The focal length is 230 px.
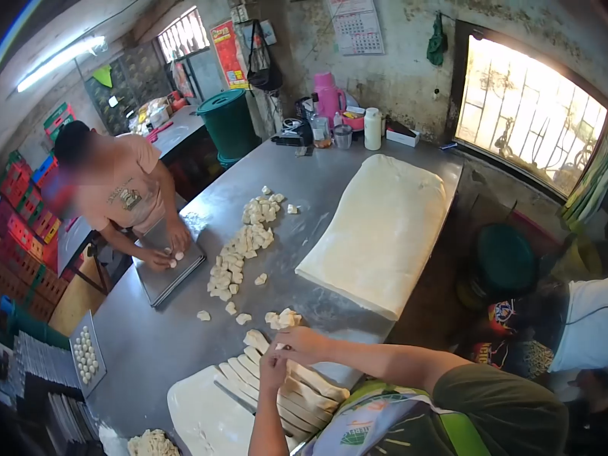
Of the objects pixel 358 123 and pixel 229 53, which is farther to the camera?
pixel 229 53

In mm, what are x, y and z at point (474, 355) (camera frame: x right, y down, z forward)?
(735, 555, 699)

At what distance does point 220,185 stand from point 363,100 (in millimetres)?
1029

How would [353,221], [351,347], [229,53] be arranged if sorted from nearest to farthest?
[351,347]
[353,221]
[229,53]

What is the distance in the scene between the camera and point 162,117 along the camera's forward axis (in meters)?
2.406

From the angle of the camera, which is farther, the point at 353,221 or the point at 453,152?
the point at 453,152

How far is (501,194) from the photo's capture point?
106.2 cm

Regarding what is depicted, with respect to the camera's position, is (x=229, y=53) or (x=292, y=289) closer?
(x=292, y=289)

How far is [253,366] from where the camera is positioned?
621 mm

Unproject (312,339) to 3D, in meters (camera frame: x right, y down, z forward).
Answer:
(0.016, 0.229, 0.441)

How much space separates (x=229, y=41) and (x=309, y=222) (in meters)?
1.808

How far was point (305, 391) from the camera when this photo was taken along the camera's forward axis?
0.554 m

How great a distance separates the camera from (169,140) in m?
2.011

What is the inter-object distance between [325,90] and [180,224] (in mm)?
1038

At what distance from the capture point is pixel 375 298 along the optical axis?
2.343 feet

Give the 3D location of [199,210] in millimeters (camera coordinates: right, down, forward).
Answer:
(-561, -93, 1164)

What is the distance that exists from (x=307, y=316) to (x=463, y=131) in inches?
51.02

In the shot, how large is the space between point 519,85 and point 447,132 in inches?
22.38

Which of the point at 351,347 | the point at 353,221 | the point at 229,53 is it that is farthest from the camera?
the point at 229,53

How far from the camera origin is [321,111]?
1231mm

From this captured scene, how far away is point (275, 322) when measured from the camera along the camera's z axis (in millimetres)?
702

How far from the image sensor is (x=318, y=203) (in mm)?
1037

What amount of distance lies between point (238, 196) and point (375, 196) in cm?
67.5
